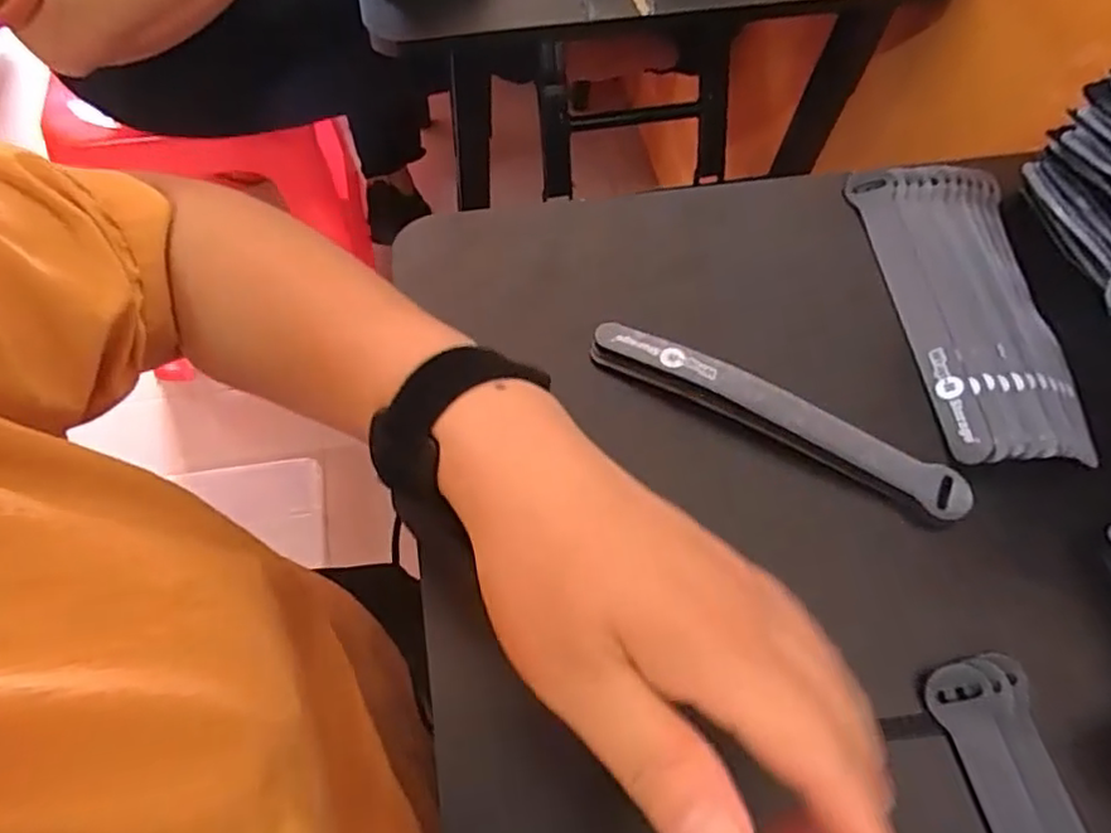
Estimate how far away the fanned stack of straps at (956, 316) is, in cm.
41.8
